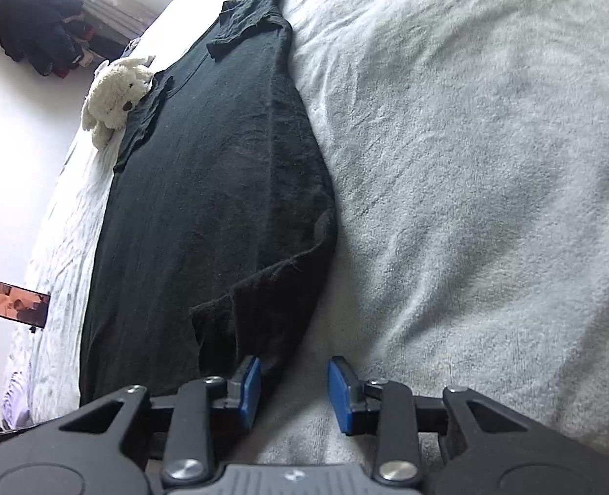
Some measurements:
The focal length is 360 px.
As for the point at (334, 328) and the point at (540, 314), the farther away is the point at (334, 328).
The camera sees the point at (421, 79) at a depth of 17.3 centimeters.
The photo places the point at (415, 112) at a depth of 16.9 centimeters.
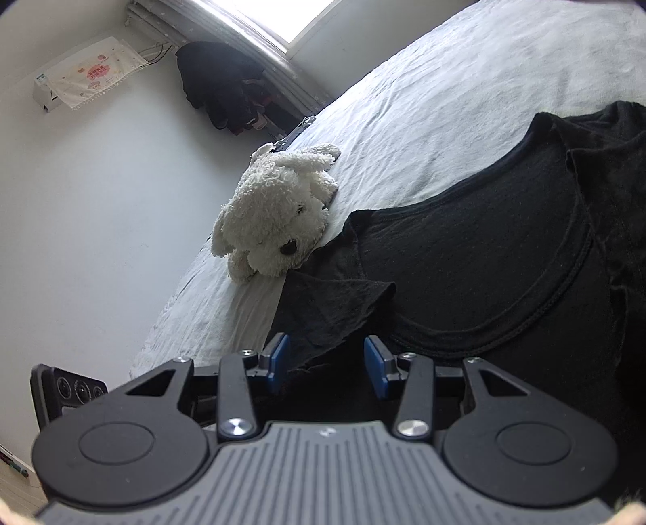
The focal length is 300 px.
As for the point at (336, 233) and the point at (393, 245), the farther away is the point at (336, 233).
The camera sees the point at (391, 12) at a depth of 146.9 centimeters.
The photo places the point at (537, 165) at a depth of 14.9 centimeters.
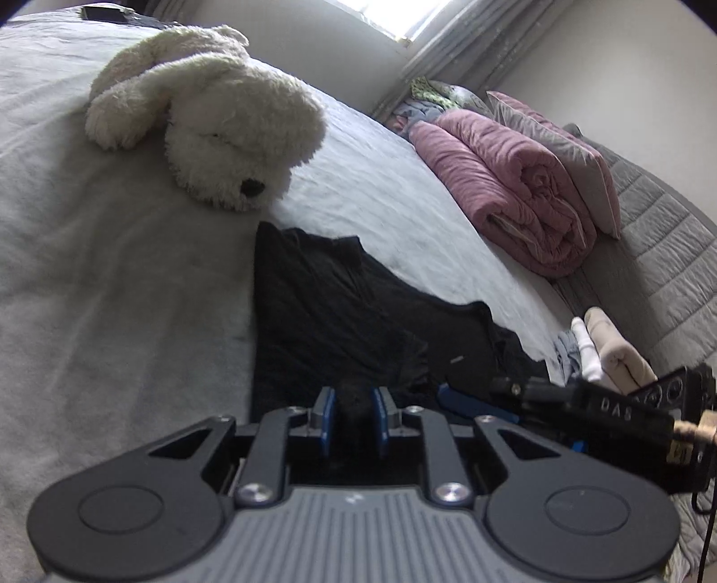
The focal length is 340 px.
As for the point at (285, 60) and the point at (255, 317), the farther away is the point at (285, 60).
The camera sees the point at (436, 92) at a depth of 161.1 centimeters.
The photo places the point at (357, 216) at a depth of 36.9 centimeters.
